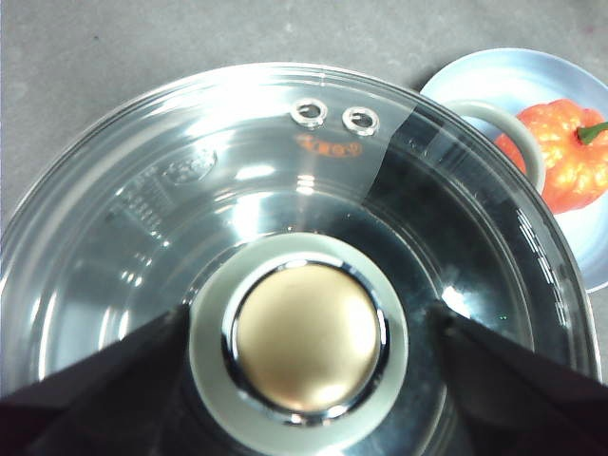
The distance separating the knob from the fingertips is 0.7 inches.
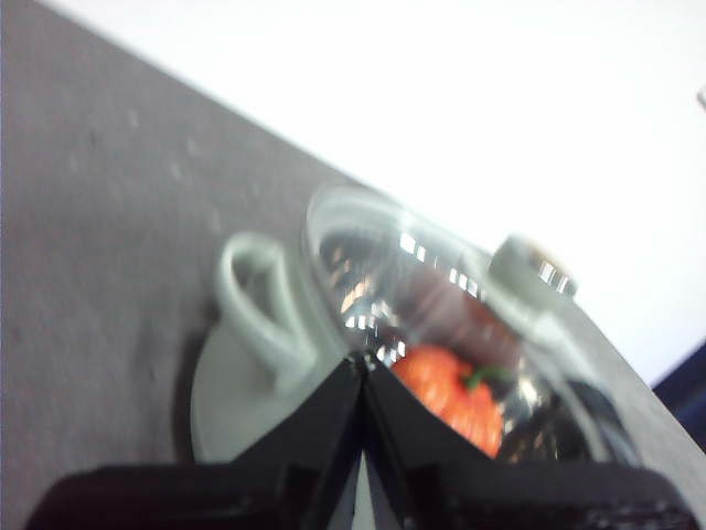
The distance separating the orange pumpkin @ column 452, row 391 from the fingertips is 7.0 inches.
